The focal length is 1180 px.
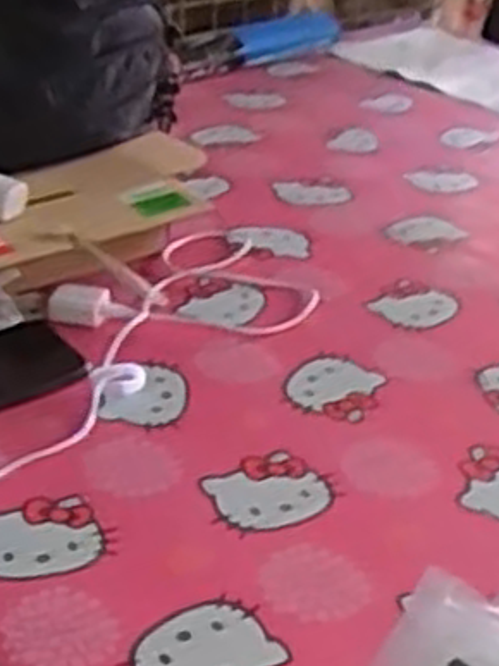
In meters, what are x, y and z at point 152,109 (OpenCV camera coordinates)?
(-0.093, -0.213, 1.126)

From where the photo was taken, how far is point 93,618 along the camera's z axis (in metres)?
0.676

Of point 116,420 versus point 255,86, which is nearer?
point 116,420

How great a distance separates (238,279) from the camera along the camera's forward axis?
1040mm

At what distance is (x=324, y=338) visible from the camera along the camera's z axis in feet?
3.154

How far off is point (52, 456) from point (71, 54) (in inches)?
15.08

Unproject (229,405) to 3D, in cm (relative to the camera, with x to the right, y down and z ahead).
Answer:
(-1.4, 5.3, 87.1)

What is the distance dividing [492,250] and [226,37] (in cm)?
60.9

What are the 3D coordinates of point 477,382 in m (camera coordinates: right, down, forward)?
(0.177, 0.039, 0.913)

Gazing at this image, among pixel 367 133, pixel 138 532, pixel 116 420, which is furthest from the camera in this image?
pixel 367 133

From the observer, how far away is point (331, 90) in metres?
1.572

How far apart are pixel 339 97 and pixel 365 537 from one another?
908 millimetres

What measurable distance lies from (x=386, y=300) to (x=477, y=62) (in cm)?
76.5

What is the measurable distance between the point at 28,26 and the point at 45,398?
334 mm

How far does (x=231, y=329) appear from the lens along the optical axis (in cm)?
96.9

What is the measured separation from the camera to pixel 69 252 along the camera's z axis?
0.966 metres

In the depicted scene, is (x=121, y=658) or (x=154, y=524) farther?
(x=154, y=524)

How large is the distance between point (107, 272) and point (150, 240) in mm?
73

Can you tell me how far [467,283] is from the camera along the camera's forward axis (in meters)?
1.062

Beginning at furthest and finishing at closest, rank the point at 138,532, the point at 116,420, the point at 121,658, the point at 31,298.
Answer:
the point at 31,298
the point at 116,420
the point at 138,532
the point at 121,658

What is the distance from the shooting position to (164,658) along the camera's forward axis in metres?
0.654

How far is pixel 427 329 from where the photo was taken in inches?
39.31

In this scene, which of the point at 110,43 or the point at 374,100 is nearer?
the point at 110,43
